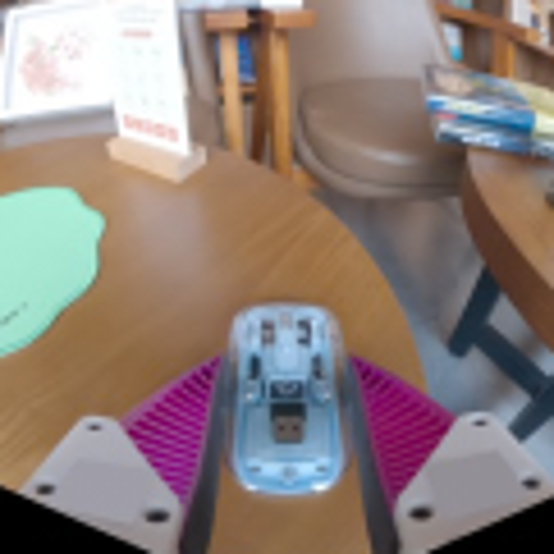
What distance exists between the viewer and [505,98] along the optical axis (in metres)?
0.413

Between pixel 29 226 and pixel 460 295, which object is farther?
pixel 460 295

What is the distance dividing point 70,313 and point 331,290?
174mm

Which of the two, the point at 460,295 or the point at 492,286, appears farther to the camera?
the point at 460,295

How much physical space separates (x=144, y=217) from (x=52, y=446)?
20.0cm

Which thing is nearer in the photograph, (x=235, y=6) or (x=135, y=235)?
(x=135, y=235)

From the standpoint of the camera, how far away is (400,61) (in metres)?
0.893

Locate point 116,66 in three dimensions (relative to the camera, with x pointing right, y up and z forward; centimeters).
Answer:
(-15.8, 19.7, 32.6)

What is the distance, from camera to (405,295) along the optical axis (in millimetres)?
991

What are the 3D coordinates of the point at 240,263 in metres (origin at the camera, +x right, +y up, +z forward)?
(-0.026, 0.009, 0.280)

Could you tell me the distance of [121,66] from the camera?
322 mm

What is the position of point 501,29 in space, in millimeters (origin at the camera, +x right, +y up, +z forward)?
(555, 580, 725)

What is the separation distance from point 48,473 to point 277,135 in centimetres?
67.9

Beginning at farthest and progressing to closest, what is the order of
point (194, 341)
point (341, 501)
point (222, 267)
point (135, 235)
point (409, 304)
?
point (409, 304)
point (135, 235)
point (222, 267)
point (194, 341)
point (341, 501)

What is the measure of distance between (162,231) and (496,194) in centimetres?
30.8

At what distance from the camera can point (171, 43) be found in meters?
0.276

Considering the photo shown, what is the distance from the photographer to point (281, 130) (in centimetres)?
67.3

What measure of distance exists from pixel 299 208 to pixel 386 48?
2.611 ft

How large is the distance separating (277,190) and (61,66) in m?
0.729

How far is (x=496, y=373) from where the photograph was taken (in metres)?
0.797

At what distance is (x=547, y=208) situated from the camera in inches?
12.83

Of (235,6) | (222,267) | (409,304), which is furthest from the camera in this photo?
(409,304)

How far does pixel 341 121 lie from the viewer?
0.684 meters
